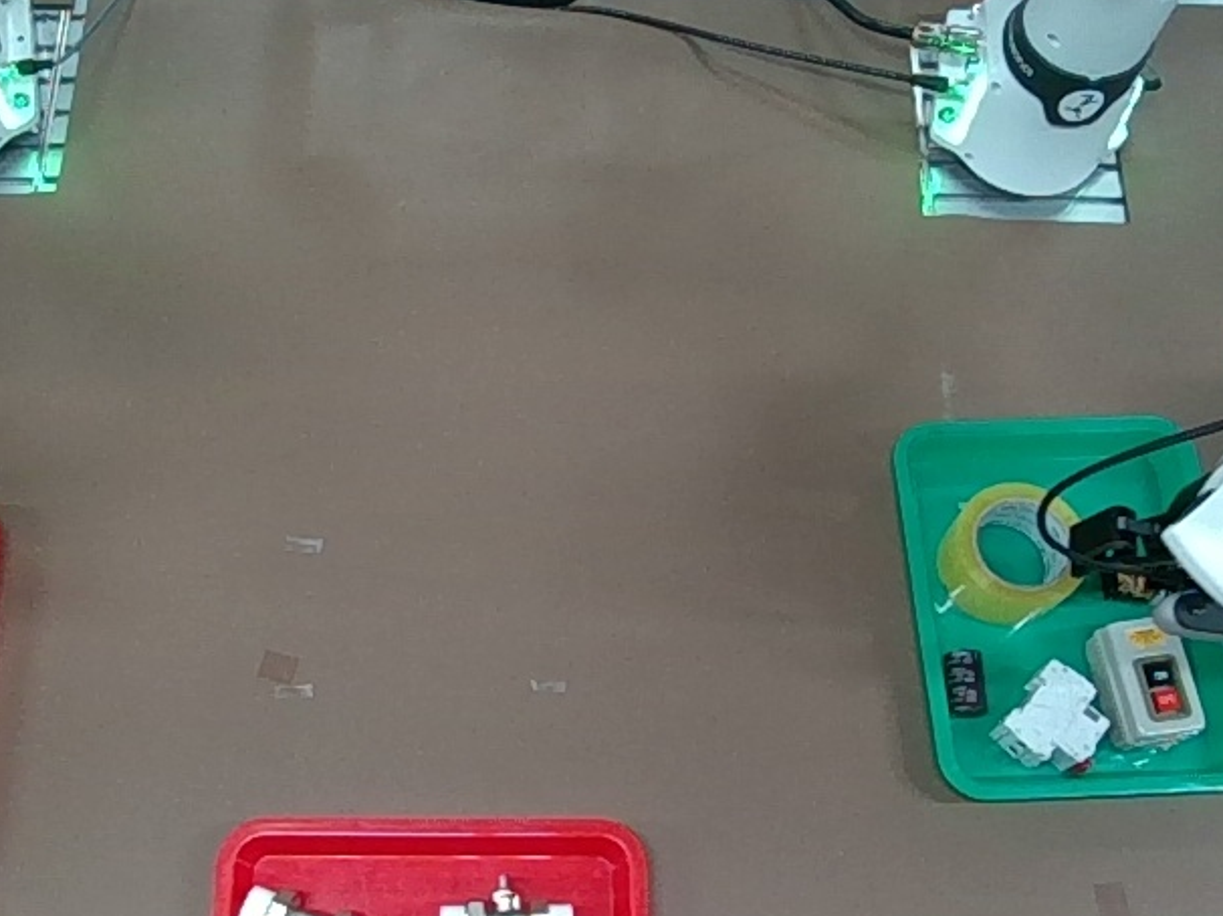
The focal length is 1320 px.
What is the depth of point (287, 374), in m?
1.204
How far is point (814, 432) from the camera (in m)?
1.187
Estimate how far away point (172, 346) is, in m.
1.215
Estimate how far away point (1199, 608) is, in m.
0.865
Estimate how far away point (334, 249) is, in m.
1.242
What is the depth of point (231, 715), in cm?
110.1
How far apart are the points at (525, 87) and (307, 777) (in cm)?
71.7
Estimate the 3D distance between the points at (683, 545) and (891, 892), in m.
0.336
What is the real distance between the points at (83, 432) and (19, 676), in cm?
23.3
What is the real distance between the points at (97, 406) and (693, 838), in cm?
65.1
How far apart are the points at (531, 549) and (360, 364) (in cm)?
24.1
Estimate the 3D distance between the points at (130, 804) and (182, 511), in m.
0.262
